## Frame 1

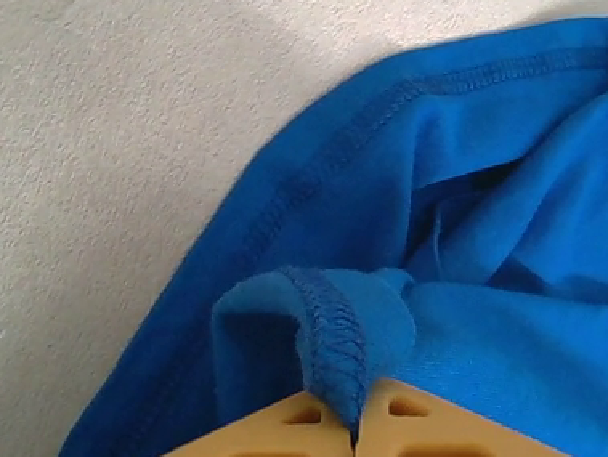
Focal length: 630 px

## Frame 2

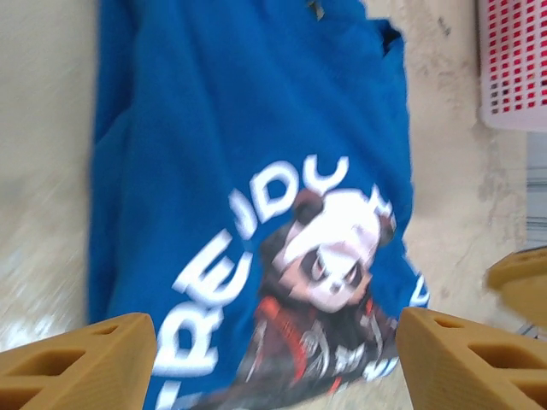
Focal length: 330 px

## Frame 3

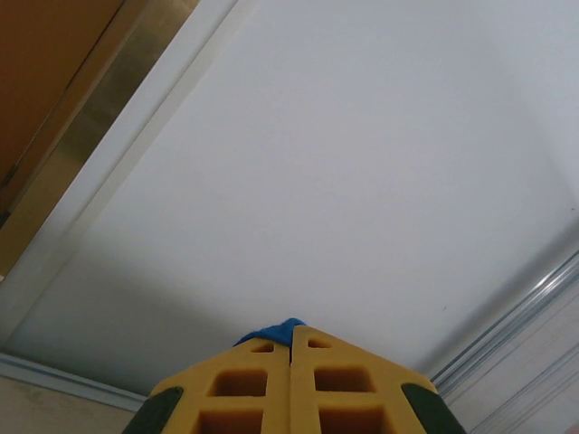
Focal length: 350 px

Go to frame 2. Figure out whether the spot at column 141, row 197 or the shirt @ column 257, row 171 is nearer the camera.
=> the spot at column 141, row 197
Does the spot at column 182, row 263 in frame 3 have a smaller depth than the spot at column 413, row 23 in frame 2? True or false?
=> false
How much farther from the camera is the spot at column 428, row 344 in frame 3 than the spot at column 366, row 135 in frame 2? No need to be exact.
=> 76 centimetres
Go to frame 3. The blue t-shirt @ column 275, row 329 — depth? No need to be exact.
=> 9 centimetres
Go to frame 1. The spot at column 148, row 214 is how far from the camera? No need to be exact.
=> 15 centimetres
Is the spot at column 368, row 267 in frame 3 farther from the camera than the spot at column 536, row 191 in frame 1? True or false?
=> true
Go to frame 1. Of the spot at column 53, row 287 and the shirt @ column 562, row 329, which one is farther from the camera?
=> the shirt @ column 562, row 329
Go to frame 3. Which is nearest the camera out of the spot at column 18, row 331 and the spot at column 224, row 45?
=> the spot at column 224, row 45
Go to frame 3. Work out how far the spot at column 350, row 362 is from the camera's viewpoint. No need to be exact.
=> 7 centimetres
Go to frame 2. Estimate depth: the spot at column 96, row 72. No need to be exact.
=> 16 centimetres
